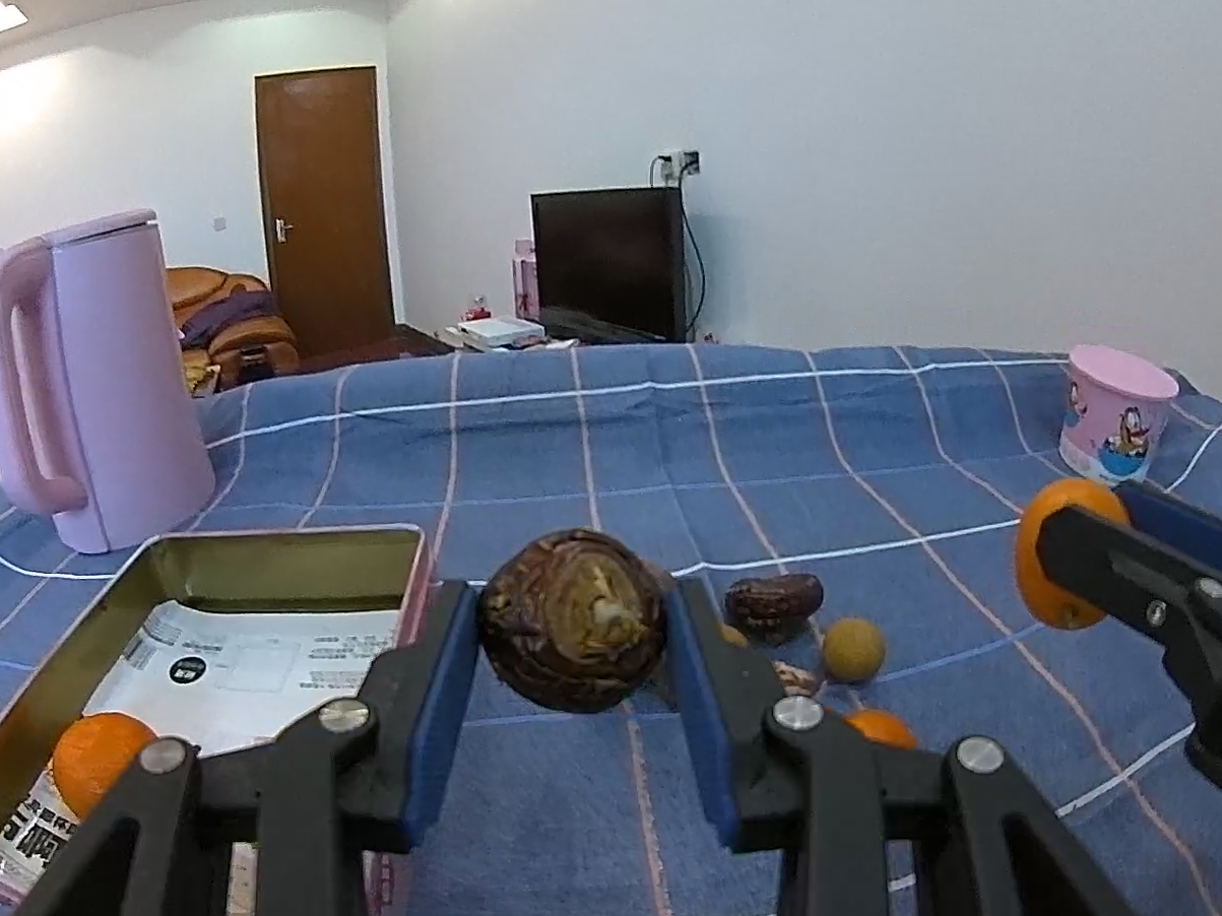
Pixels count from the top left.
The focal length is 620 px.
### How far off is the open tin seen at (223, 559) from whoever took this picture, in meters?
Roughly 0.263m from the viewpoint.

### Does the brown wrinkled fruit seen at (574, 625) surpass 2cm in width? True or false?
true

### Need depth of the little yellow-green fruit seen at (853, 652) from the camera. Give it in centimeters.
Maybe 21.2cm.

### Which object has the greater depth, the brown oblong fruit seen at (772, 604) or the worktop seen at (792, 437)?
The worktop sits farther back.

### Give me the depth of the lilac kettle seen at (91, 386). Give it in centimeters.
It's about 29.9cm away.

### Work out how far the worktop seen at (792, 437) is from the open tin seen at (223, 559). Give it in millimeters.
The distance is about 363mm.

